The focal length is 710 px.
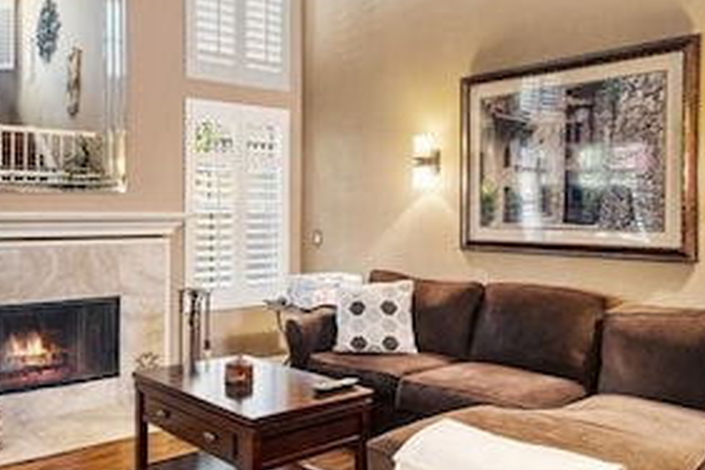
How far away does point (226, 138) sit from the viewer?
17.6ft

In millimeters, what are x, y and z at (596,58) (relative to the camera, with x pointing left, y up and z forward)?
(-1285, 934, 3920)

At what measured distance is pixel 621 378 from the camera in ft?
11.4

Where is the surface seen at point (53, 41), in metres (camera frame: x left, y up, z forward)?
(1.91, 1.23, 4.41)

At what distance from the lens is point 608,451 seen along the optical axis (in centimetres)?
236

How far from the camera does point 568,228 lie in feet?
13.3

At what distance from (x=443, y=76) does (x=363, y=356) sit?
1.95 metres

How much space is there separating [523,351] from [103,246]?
9.09 ft

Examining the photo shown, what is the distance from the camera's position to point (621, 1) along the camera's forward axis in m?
3.89

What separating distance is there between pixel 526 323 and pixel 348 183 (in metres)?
2.00

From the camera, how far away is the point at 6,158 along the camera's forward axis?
421cm

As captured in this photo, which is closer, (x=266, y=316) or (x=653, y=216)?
(x=653, y=216)

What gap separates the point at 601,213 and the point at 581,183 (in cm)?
21

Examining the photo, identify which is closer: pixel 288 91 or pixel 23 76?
pixel 23 76

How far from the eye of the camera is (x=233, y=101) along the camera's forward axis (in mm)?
5414

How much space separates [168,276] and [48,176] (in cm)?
108

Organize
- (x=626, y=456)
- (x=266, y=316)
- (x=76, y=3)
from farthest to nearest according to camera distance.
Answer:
(x=266, y=316), (x=76, y=3), (x=626, y=456)

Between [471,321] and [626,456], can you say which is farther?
[471,321]

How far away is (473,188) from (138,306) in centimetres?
240

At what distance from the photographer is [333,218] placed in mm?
5572

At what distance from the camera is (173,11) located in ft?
16.6

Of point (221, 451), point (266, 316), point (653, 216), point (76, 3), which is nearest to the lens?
point (221, 451)

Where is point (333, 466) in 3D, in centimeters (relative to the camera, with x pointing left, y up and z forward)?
(11, -122, 367)
